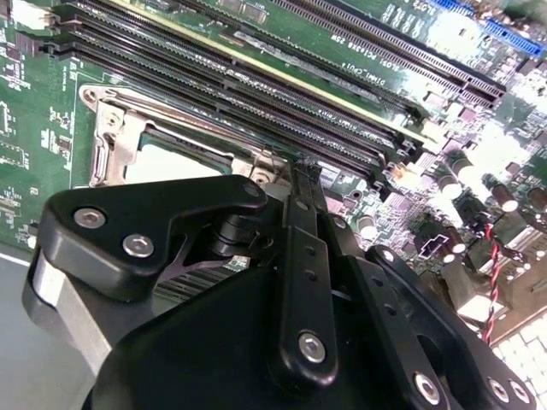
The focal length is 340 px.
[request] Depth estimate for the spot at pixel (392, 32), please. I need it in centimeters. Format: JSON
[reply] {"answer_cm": 11.3}
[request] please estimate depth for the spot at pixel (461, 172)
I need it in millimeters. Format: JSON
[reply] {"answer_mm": 140}
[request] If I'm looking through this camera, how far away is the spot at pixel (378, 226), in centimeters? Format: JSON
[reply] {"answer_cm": 16.9}
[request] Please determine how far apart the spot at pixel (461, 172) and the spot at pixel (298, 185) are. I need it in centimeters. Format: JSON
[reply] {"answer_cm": 6.8}
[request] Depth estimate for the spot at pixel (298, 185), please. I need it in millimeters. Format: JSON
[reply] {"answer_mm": 141}
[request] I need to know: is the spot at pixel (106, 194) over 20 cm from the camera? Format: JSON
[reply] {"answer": false}
